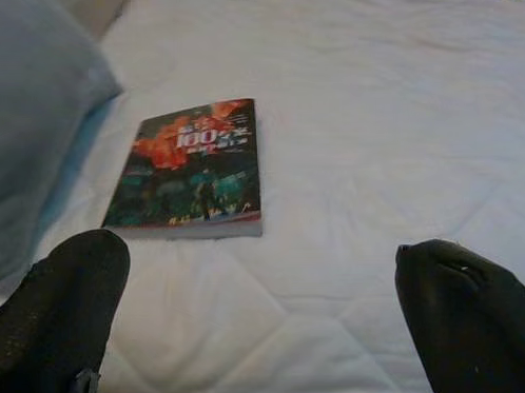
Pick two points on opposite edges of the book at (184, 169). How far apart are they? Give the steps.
Physical size: about 14.5 cm
Edges: (123, 171), (259, 167)
Size in the image = sqrt((259 - 123)^2 + (171 - 167)^2) = 136 px
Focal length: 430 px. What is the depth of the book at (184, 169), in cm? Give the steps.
Depth = focal length * physical size / size in the image = 430 * 14.5 / 136 = 45.8 cm
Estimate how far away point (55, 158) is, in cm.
43.4
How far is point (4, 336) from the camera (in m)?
0.062
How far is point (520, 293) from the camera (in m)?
0.072
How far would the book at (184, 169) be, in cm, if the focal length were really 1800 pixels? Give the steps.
Depth = focal length * physical size / size in the image = 1800 * 14.5 / 136 = 191.9 cm
